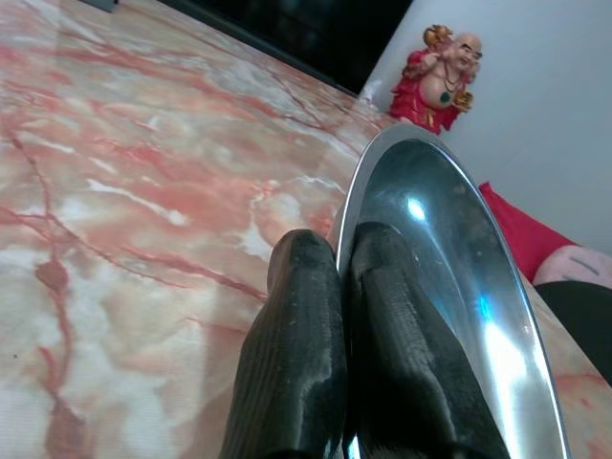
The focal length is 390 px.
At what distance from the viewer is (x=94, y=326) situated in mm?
198

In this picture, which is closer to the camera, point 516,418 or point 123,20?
point 516,418

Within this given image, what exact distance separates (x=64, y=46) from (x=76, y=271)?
334mm

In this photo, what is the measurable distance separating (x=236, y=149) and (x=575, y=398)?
16.74 inches

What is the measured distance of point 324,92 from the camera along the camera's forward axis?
2.749 ft

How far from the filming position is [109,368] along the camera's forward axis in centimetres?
18.6

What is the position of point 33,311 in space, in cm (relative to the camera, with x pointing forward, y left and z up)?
(18.9, 13.6, -4.0)

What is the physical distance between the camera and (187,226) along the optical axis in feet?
0.95

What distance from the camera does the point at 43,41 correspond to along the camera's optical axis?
40.7cm

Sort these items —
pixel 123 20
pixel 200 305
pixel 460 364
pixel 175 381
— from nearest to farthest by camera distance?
pixel 460 364 → pixel 175 381 → pixel 200 305 → pixel 123 20

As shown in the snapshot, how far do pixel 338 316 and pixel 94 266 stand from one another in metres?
0.21

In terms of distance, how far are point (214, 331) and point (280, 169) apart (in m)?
0.24

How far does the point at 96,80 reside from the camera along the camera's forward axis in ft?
1.29

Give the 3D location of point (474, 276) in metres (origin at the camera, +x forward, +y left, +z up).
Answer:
(0.227, -0.097, -0.028)

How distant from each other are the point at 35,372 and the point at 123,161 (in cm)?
19.0

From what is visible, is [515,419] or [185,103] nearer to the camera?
[515,419]

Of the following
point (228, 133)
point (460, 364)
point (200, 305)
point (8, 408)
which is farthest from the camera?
point (228, 133)

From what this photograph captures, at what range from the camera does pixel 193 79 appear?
1.712 ft

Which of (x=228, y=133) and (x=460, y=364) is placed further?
(x=228, y=133)

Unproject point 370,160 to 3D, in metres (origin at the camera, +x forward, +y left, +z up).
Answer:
(0.122, -0.019, 0.022)

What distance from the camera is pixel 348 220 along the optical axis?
98 mm

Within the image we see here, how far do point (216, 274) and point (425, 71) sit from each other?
4.546ft

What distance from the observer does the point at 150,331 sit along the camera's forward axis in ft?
0.69
